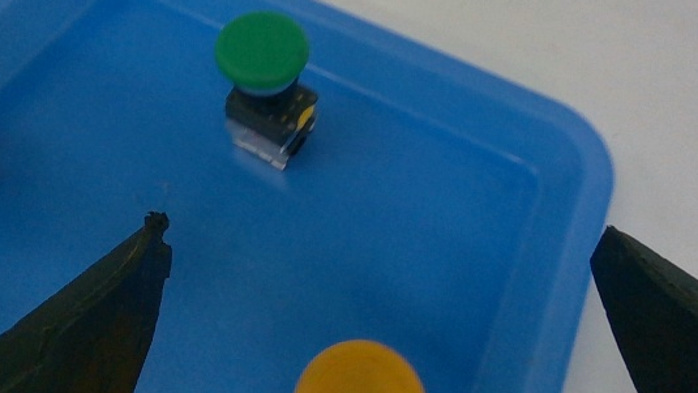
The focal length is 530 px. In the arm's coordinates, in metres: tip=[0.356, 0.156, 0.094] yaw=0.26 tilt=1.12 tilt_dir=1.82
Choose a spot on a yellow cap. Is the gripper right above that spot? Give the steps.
Yellow cap: at (360, 388)
Going straight down, the gripper lands at: (347, 366)
Offset right in the picture ≈ 0.000 m
Offset up in the picture ≈ -0.018 m
Picture right, in the arm's axes = (cos(yaw), sin(yaw)) = (cos(0.26), sin(0.26)) = (0.966, 0.257)
Picture up, in the arm's axes = (-sin(yaw), cos(yaw)) = (-0.257, 0.966)
Move = offset right × picture right + offset up × picture up = 0.000 × (0.966, 0.257) + (-0.018) × (-0.257, 0.966) = (0.005, -0.017) m
Target = tip + move = (0.356, 0.156) + (0.005, -0.017) = (0.361, 0.139) m
Distance to move = √(0.005² + (-0.017)²) = 0.018 m
Lined up (within 0.02 m)? 0.018 < 0.02, so yes
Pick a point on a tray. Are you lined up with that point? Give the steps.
Tray: at (431, 192)
Going straight down, the gripper lands at: (347, 366)
Offset right in the picture ≈ 0.041 m
Offset up in the picture ≈ 0.082 m
Picture right, in the arm's axes = (cos(yaw), sin(yaw)) = (cos(0.26), sin(0.26)) = (0.966, 0.257)
Picture up, in the arm's axes = (-sin(yaw), cos(yaw)) = (-0.257, 0.966)
Move = offset right × picture right + offset up × picture up = 0.041 × (0.966, 0.257) + 0.082 × (-0.257, 0.966) = (0.019, 0.090) m
Target = tip + move = (0.356, 0.156) + (0.019, 0.090) = (0.375, 0.246) m
Distance to move = √(0.019² + 0.090²) = 0.092 m
Lined up (within 0.02 m)? 0.092 ≥ 0.02, so no
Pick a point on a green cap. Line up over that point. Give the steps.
Green cap: at (260, 48)
Going straight down, the gripper lands at: (347, 366)
Offset right in the picture ≈ -0.040 m
Offset up in the picture ≈ 0.107 m
Picture right, in the arm's axes = (cos(yaw), sin(yaw)) = (cos(0.26), sin(0.26)) = (0.966, 0.257)
Picture up, in the arm's axes = (-sin(yaw), cos(yaw)) = (-0.257, 0.966)
Move = offset right × picture right + offset up × picture up = -0.040 × (0.966, 0.257) + 0.107 × (-0.257, 0.966) = (-0.066, 0.093) m
Target = tip + move = (0.356, 0.156) + (-0.066, 0.093) = (0.290, 0.249) m
Distance to move = √((-0.066)² + 0.093²) = 0.114 m
Already lined up (within 0.02 m)? 0.114 ≥ 0.02, so no
